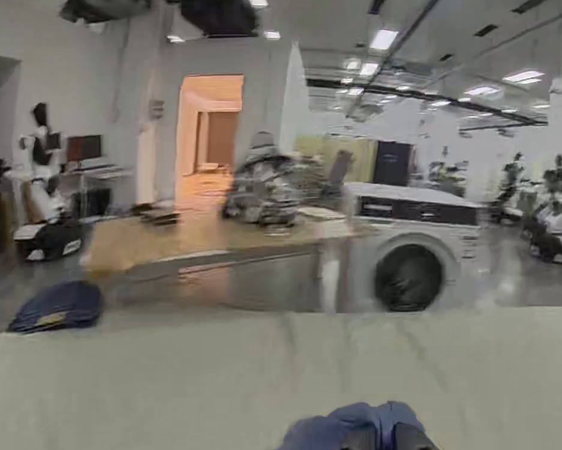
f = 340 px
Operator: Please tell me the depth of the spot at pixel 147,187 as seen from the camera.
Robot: Its depth is about 6051 millimeters.
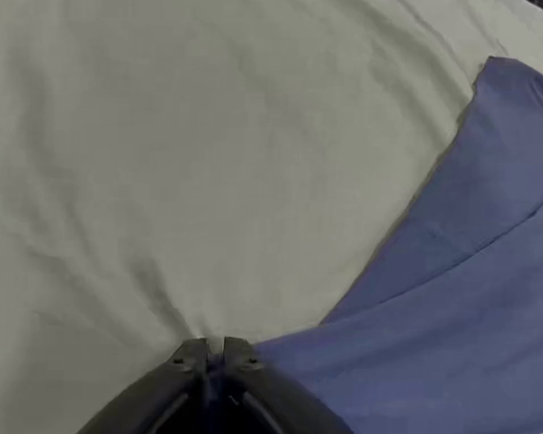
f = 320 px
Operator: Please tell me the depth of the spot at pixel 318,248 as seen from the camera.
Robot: Its depth is about 139 millimeters.
